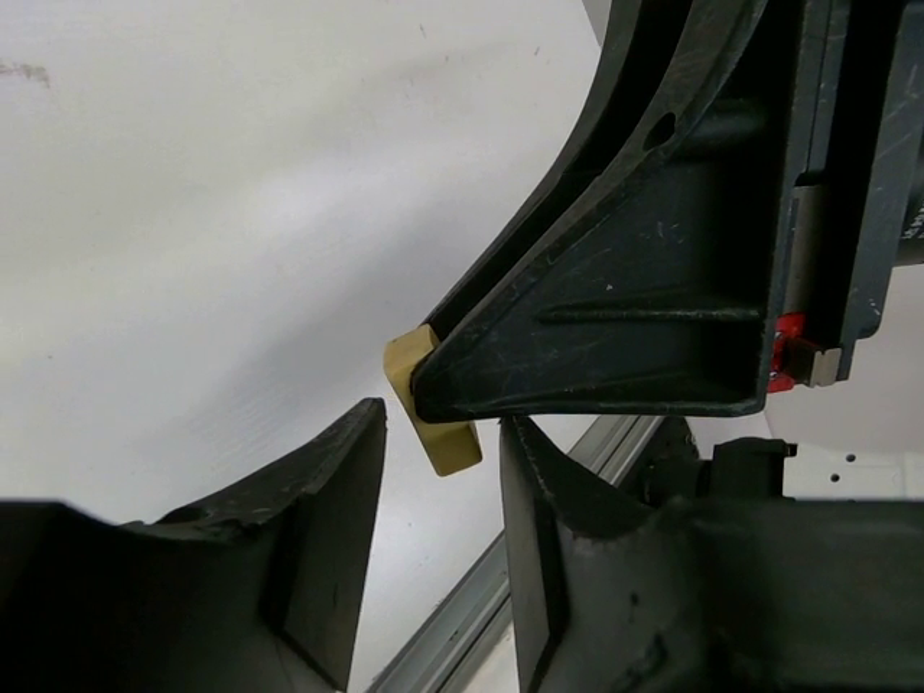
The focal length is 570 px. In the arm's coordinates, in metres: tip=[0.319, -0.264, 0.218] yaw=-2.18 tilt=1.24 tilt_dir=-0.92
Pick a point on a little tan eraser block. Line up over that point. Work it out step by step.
Little tan eraser block: at (451, 443)
Spot straight below the gripper: (438, 415)
Error right in the image ≈ -0.001 m
Error up in the image ≈ -0.008 m
Image right, in the arm's axes = (cos(yaw), sin(yaw)) = (cos(-2.18), sin(-2.18)) = (-0.572, -0.820)
Image up, in the arm's axes = (-sin(yaw), cos(yaw)) = (0.820, -0.572)
Move = error right × image right + error up × image up = -0.001 × (-0.572, -0.820) + (-0.008) × (0.820, -0.572) = (-0.006, 0.005) m
Goal = tip + move = (0.319, -0.264) + (-0.006, 0.005) = (0.313, -0.259) m
Length of the move = √((-0.006)² + 0.005²) = 0.008 m
Lined up already (within 0.02 m)? 0.008 < 0.02, so yes
